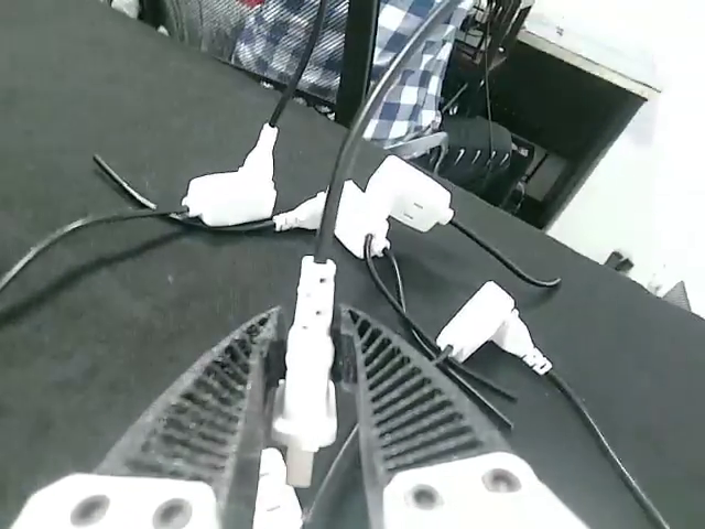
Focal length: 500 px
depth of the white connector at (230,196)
It's roughly 30.1 centimeters from the lens.
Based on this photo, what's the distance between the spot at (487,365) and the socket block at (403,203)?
Estimated: 10.7 centimeters.
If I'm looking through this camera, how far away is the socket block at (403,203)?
Roughly 30.6 centimeters from the viewpoint.
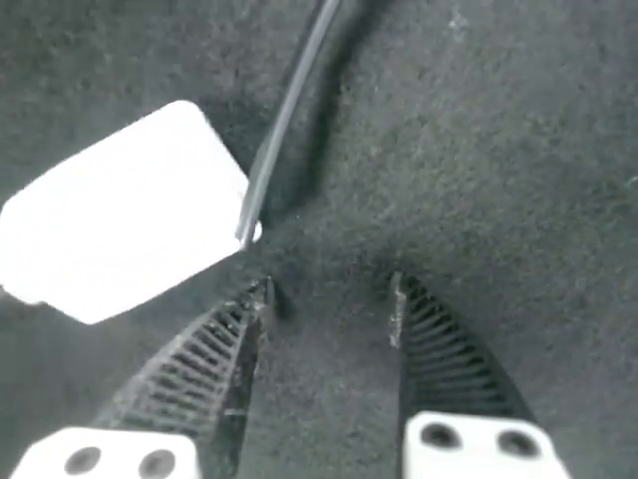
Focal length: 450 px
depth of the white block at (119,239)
It's roughly 12.4 centimeters from the lens.
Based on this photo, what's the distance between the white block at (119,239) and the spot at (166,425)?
Estimated: 5.9 centimeters.
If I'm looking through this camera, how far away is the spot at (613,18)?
Roughly 10.5 centimeters from the viewpoint.
